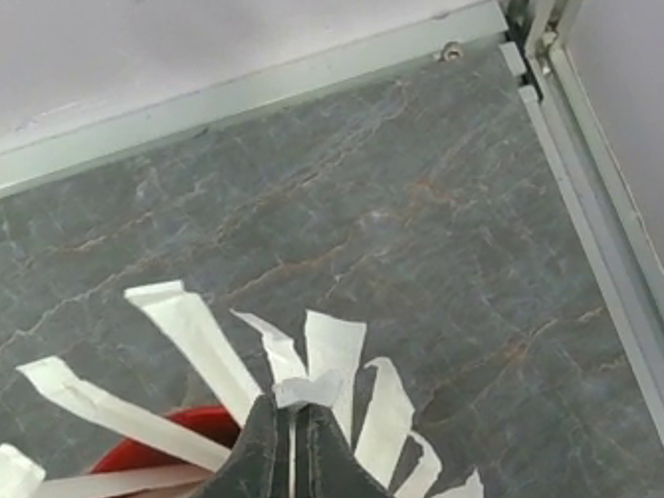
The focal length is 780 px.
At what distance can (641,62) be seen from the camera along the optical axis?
397 millimetres

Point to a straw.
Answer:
[298,395]

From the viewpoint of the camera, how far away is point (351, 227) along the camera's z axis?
42.1cm

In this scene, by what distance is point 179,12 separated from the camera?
0.401 meters

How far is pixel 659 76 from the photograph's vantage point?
0.385 m

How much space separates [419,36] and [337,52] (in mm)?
49

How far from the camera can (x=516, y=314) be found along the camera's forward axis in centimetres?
40.2

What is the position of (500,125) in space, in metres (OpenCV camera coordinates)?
(0.092, -0.067, 0.436)

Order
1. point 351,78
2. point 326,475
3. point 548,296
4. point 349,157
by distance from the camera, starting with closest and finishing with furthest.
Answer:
point 326,475
point 548,296
point 349,157
point 351,78

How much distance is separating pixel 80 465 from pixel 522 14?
0.359 metres

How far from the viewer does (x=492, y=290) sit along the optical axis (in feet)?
1.333

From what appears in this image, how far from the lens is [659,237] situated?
43.9cm

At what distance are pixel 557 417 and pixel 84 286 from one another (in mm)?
257

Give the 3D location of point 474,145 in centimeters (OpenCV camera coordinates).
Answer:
(7.8, -5.6, 43.3)

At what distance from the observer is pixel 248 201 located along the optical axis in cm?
42.8

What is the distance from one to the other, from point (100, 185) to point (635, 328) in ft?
1.019

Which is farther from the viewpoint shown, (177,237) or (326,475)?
(177,237)

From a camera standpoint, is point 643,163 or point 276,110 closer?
point 643,163
